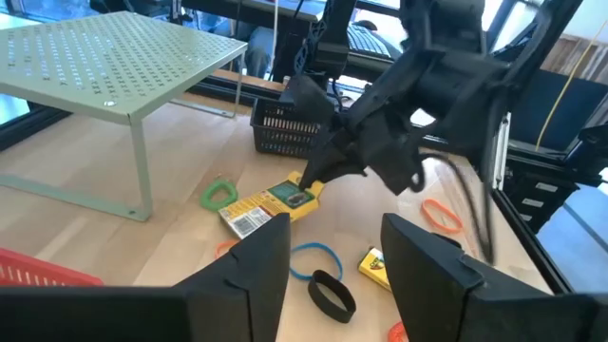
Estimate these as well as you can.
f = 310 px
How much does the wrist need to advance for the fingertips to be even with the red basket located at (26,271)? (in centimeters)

Around 7.7 centimetres

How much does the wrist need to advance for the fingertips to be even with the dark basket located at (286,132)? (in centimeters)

Around 36.3 centimetres

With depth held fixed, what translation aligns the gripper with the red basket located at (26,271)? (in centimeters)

Left 20.4 centimetres / down 7.9 centimetres

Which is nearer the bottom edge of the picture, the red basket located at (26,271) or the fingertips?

The red basket located at (26,271)

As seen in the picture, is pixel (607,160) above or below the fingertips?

Above

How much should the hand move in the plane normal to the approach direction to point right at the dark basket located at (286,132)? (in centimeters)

Left 4.2 centimetres / down 4.4 centimetres

